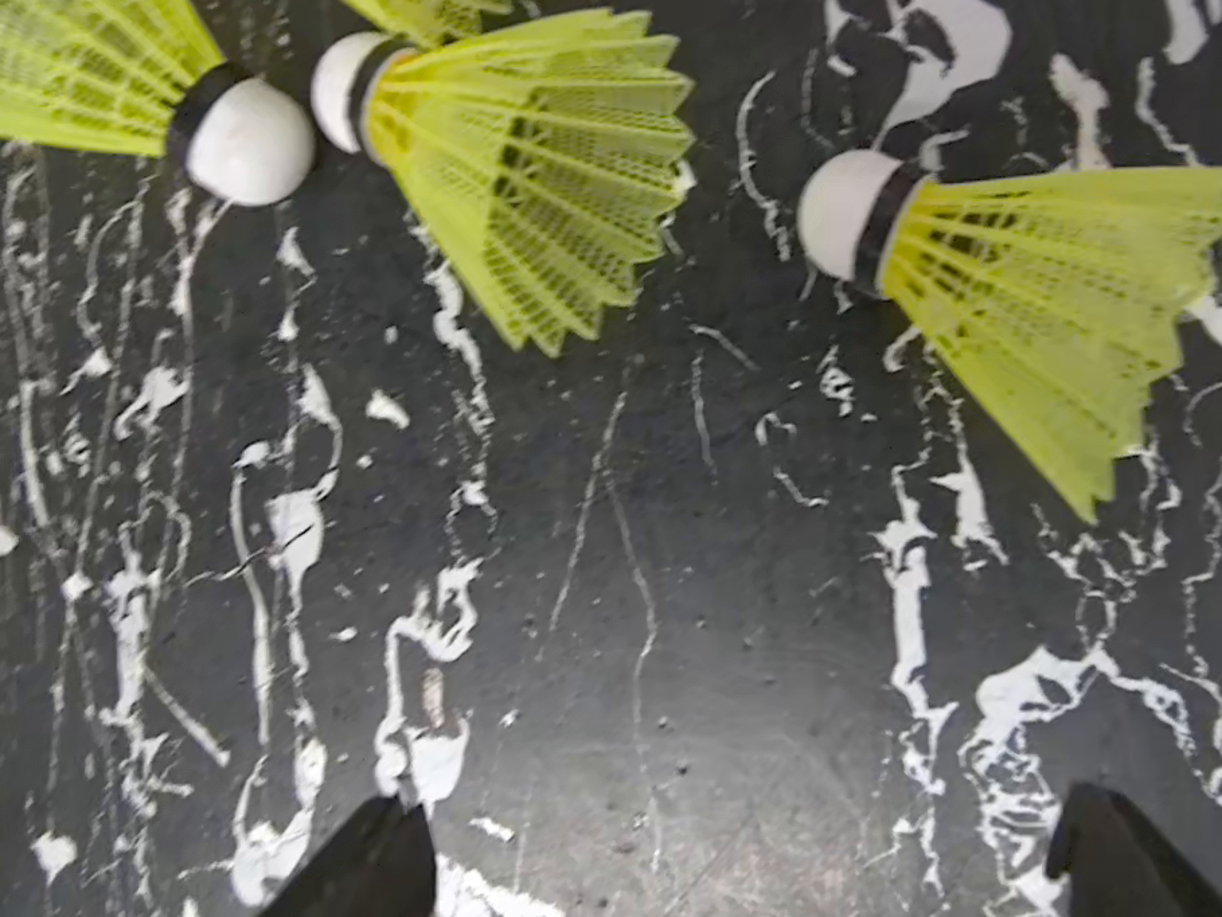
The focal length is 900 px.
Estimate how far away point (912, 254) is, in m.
0.178
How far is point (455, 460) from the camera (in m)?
0.216
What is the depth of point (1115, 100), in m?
0.200
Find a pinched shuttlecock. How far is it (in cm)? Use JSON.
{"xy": [1047, 272], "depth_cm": 15.7}
